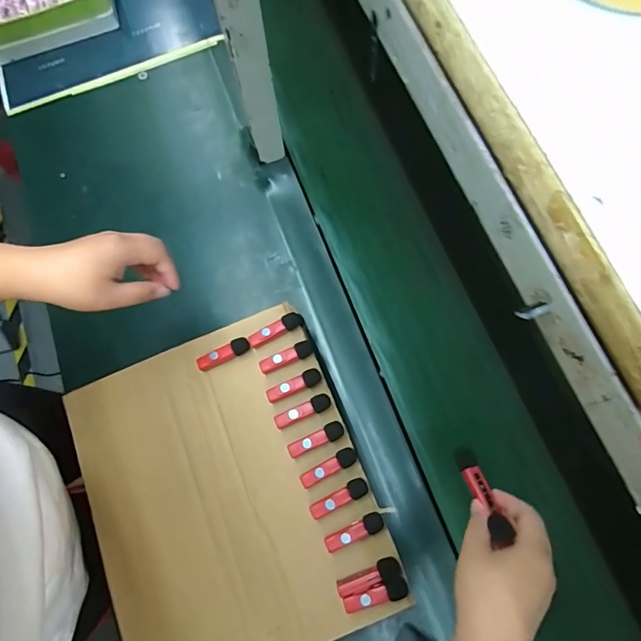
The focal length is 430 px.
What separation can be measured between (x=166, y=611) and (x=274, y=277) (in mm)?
422

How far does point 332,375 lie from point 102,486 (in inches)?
12.44

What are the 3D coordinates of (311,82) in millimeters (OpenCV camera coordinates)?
(-14, -397, 712)

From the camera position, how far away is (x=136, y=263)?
39.7 centimetres

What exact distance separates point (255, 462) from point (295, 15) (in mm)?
614

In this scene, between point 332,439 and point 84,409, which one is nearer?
point 332,439

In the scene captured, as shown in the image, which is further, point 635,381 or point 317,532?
point 317,532

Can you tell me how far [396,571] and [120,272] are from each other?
396 millimetres

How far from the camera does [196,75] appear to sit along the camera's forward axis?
0.701m

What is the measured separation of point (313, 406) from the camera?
1.576ft

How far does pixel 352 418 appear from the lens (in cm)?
56.4

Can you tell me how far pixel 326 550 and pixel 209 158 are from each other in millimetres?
575

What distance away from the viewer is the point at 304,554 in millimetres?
448

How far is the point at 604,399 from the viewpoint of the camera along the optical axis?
5.54 inches

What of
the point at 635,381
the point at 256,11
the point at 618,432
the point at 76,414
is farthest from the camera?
the point at 76,414

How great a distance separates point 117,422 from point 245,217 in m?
0.334

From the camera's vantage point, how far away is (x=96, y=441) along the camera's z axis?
1.720ft

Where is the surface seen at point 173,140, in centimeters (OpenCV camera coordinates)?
(-24.1, -29.3, 69.6)

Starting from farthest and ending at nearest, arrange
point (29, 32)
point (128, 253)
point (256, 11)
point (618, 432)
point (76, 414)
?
point (29, 32) → point (76, 414) → point (256, 11) → point (128, 253) → point (618, 432)

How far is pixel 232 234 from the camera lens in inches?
25.09

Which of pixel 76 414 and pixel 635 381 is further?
pixel 76 414

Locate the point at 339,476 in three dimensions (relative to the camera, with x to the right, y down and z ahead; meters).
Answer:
(0.021, 0.169, 0.461)

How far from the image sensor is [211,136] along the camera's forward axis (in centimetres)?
67.6
